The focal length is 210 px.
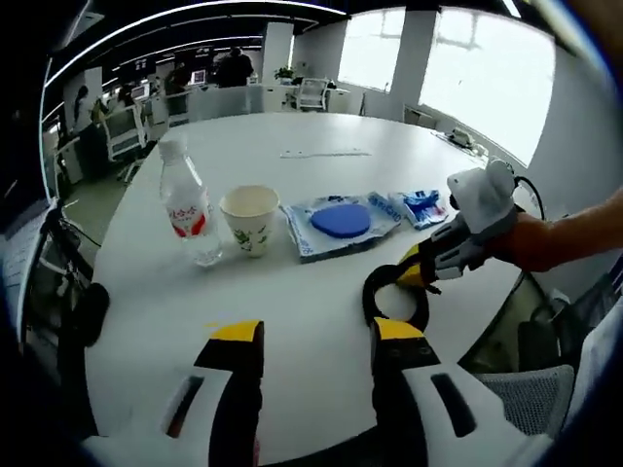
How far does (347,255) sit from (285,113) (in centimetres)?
95.3

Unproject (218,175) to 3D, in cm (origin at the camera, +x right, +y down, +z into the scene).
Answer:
(-22.9, -13.0, 42.6)

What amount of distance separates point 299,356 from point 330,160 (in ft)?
1.603

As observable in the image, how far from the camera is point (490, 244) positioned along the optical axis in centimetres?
16.6

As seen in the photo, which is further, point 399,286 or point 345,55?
point 345,55

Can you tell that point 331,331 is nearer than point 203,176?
Yes

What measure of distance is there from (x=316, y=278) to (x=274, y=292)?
0.058m

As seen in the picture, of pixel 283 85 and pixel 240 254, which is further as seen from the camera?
pixel 283 85

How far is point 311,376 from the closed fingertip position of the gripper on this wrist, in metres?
0.112

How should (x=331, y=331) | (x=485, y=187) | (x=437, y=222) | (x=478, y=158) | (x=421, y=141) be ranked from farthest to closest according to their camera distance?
(x=478, y=158), (x=421, y=141), (x=437, y=222), (x=331, y=331), (x=485, y=187)

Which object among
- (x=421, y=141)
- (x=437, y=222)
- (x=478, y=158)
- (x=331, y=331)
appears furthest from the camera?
(x=478, y=158)

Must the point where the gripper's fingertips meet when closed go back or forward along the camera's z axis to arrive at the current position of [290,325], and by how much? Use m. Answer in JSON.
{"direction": "forward", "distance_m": 0.091}

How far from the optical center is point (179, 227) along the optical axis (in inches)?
7.62

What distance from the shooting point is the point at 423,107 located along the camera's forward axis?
220.7cm

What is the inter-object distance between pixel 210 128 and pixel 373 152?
660 millimetres

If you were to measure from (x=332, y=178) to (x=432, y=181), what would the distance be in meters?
0.341

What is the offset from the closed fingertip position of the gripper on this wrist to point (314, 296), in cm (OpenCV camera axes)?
(-0.1, 3.0, 12.3)

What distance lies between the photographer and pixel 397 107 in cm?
144.8

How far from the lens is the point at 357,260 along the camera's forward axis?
29.8cm

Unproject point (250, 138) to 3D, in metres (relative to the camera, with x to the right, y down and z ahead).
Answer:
(-0.225, -0.314, 0.619)

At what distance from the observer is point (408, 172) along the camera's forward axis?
568 millimetres

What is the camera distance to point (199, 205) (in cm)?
19.3

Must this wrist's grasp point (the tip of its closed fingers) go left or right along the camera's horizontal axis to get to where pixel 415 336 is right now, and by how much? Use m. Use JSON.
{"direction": "right", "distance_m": 0.052}

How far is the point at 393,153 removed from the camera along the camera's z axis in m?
0.680

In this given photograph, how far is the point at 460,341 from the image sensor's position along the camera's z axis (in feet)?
0.673

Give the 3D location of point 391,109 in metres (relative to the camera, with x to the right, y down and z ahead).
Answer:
(0.630, -1.035, 1.439)

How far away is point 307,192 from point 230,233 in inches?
7.02
